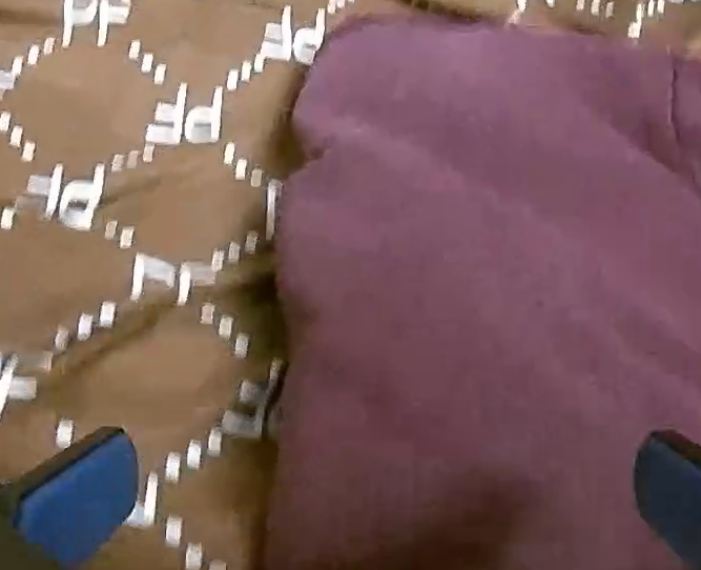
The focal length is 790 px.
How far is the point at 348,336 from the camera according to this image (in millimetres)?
233

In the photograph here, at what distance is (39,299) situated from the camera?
9.88 inches

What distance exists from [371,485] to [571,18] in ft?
0.972

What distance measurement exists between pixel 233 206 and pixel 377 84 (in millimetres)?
79

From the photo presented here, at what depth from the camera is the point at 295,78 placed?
1.178 ft

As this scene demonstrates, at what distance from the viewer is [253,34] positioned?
0.360m

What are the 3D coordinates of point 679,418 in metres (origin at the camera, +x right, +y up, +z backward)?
(0.100, -0.042, -0.222)

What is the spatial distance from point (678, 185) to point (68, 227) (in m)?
0.235

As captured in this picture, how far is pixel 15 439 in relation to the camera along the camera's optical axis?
217mm

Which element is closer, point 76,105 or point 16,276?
point 16,276

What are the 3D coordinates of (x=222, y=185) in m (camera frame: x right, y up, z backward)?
(-0.053, 0.040, -0.316)

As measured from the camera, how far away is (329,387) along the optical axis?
22.3cm

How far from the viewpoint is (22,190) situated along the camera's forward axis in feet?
0.924

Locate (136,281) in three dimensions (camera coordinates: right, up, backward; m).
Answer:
(-0.075, 0.001, -0.265)

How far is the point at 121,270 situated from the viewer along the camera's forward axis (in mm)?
268

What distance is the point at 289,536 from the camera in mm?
198

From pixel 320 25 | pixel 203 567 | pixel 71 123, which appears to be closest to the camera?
pixel 203 567

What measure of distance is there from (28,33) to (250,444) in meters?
0.219

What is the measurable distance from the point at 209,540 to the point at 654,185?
20.8cm

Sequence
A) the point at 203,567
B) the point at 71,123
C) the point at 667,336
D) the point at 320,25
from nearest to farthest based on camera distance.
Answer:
the point at 203,567, the point at 667,336, the point at 71,123, the point at 320,25

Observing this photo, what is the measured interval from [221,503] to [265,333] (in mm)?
67

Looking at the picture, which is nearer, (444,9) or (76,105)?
(76,105)
